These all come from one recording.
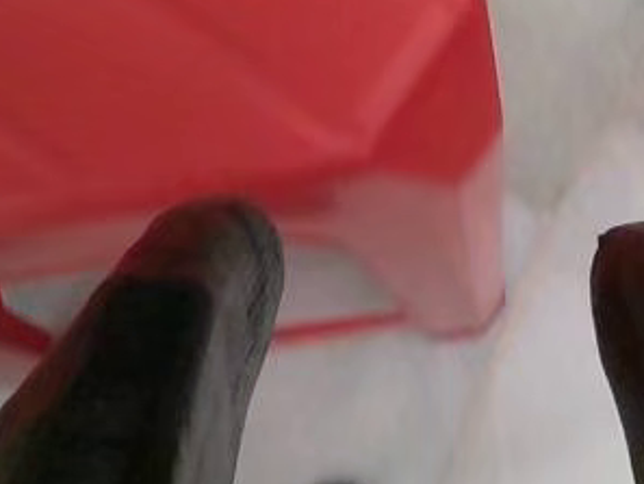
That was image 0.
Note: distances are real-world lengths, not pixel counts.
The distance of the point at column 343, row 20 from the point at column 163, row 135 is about 5.5 cm.
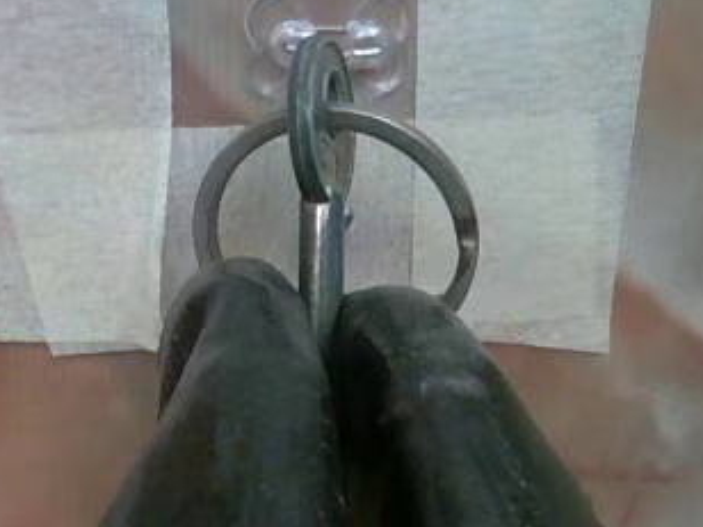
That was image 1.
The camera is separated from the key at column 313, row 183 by 11.9 cm.
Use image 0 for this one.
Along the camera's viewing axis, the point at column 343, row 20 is 22.3 cm out.
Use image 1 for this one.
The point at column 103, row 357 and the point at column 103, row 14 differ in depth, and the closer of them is the point at column 103, row 14.
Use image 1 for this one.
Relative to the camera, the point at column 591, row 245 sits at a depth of 15.0 cm.
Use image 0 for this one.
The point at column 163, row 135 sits 22.5 cm from the camera.
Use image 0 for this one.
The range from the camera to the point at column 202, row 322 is 7.0 cm.
